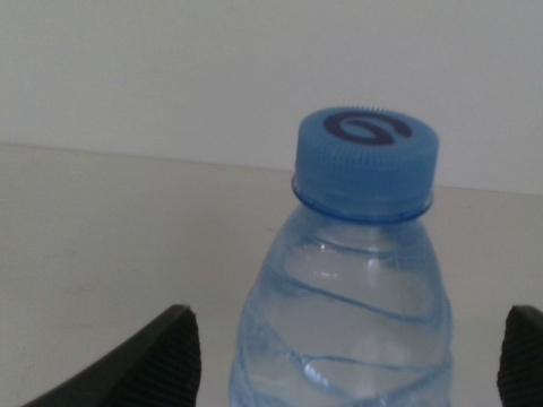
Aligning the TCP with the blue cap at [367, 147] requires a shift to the right.
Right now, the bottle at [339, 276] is 21 cm from the gripper tips.
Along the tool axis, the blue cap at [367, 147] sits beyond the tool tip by 32 cm.
